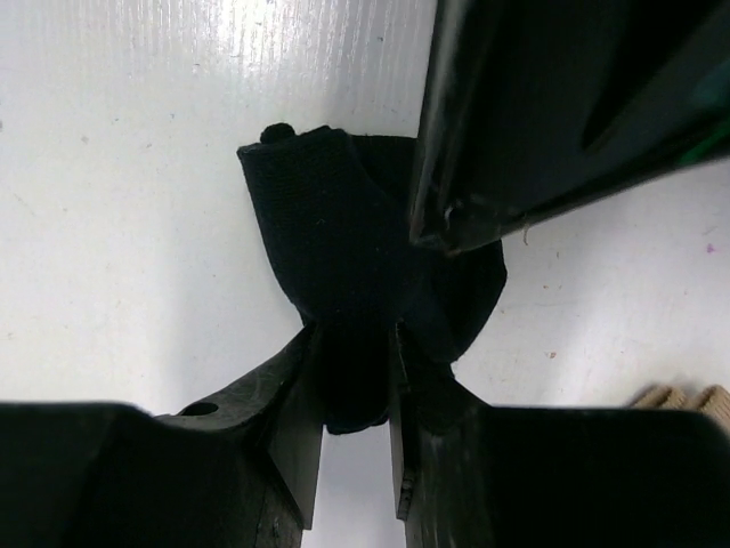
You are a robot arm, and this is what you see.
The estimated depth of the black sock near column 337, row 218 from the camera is 4.6 in.
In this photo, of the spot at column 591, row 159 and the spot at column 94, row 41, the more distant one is the spot at column 94, row 41.
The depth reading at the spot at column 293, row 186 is 4.5 in.
